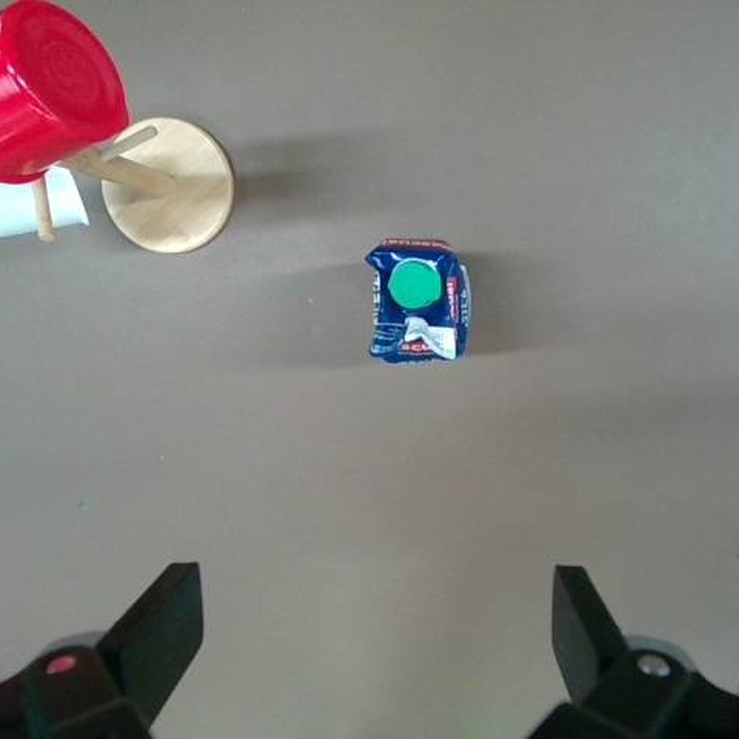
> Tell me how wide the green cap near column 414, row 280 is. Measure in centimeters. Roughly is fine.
3 cm
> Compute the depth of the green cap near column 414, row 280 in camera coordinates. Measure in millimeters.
394 mm
